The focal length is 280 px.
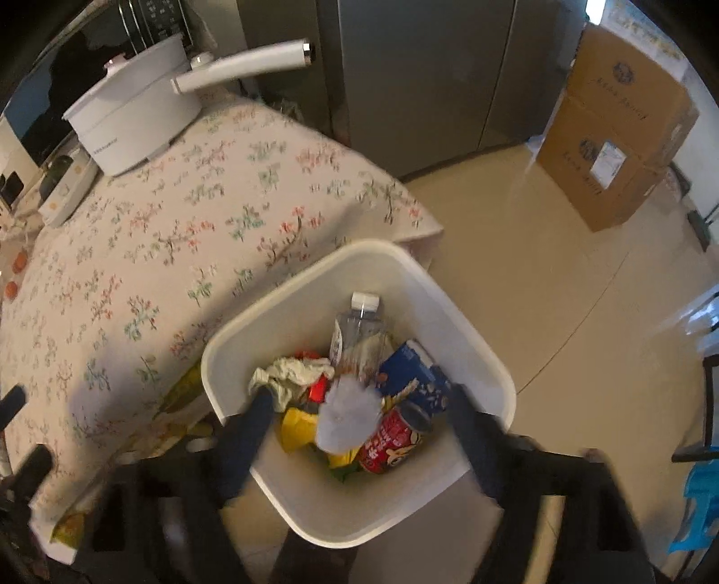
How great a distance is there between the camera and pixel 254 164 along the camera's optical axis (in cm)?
24.7

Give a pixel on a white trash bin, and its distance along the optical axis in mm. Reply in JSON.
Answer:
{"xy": [419, 307], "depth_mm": 279}

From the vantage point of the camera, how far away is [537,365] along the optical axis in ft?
1.53

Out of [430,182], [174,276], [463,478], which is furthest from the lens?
[430,182]

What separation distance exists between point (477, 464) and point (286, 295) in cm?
20.9

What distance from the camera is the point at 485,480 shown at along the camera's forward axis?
68mm

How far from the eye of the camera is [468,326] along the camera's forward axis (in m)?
0.23

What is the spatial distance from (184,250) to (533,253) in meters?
0.68

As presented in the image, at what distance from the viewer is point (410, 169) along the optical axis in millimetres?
573

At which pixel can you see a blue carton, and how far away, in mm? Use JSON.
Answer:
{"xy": [414, 378], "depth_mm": 308}

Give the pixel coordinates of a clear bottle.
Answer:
[357, 328]

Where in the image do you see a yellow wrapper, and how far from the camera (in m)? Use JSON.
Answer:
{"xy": [299, 427], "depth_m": 0.266}

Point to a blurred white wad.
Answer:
(348, 418)

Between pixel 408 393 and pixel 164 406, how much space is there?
27.7 centimetres

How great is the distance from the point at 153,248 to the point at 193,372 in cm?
13.0

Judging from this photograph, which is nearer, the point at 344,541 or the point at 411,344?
the point at 344,541

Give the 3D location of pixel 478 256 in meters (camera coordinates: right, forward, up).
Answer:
(0.256, 0.555, 0.129)

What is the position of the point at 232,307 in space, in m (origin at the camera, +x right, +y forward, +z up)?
(-0.105, 0.209, 0.006)

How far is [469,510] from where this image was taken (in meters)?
0.38

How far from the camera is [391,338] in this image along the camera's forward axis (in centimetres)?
35.9

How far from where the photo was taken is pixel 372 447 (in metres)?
0.28

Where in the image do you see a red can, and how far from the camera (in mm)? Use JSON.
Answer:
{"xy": [396, 443], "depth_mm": 272}

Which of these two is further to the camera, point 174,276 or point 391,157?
point 391,157
